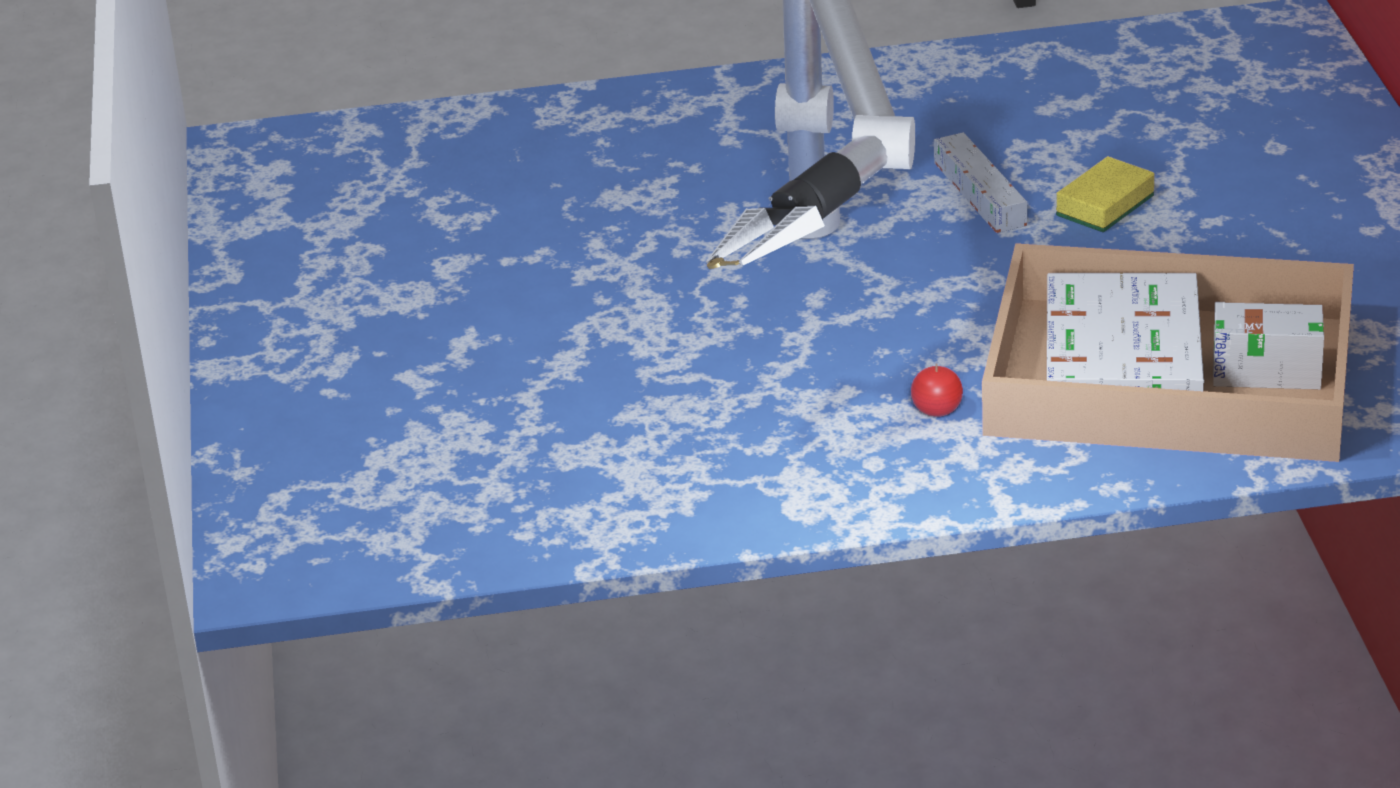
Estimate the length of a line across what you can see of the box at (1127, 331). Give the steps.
True span: about 17.4 cm
Edge pixels: (1047, 330), (1199, 332)
Span in the image = sqrt((1199 - 1047)^2 + (332 - 330)^2) = 152 px
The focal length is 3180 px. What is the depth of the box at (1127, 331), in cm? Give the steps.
Distance from the camera = focal length * true span / span in the image = 3180 * 17.4 / 152 = 364.0 cm
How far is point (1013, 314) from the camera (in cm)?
376.3
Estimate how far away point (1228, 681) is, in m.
4.632
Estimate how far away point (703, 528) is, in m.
3.511
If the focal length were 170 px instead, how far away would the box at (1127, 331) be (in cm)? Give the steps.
Distance from the camera = focal length * true span / span in the image = 170 * 17.4 / 152 = 19.5 cm
